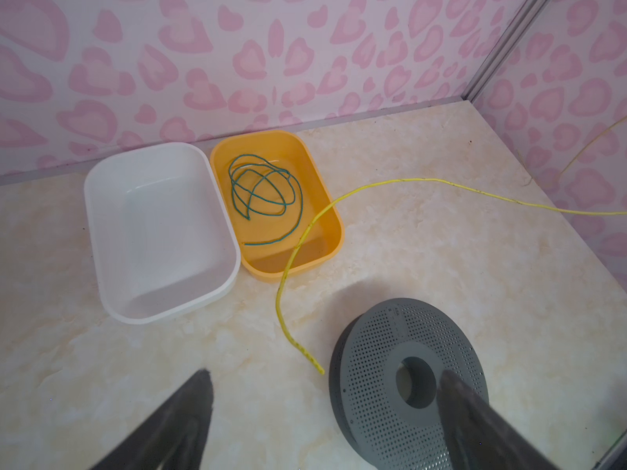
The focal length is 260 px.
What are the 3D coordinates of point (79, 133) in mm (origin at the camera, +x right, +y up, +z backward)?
(-375, 153, -438)

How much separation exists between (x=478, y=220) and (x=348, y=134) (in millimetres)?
333

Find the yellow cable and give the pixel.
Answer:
(416,180)

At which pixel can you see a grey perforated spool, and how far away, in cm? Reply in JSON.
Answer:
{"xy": [384, 346], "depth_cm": 34.1}

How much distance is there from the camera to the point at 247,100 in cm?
51.2

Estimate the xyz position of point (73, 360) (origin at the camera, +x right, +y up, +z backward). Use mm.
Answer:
(-299, -147, -340)

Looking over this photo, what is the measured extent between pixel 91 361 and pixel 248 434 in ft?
0.708

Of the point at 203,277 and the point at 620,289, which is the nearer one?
the point at 203,277

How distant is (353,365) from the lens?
32.5cm

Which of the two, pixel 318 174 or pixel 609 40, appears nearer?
pixel 318 174

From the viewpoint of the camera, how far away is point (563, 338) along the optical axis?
46.4 centimetres

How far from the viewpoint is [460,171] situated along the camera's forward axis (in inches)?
23.80

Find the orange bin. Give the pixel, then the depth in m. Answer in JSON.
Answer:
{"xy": [265, 273], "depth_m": 0.358}

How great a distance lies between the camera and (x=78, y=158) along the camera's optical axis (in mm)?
471

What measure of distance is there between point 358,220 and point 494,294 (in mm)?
284

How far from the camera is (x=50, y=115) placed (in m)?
0.402

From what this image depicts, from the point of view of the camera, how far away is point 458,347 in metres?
0.356

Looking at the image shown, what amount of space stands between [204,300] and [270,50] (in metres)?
0.395

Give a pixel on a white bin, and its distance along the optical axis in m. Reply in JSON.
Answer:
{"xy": [160, 227], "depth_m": 0.427}

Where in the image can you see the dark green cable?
[301,206]

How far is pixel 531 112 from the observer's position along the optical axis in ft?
2.153

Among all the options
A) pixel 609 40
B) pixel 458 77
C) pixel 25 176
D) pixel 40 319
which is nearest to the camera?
pixel 40 319
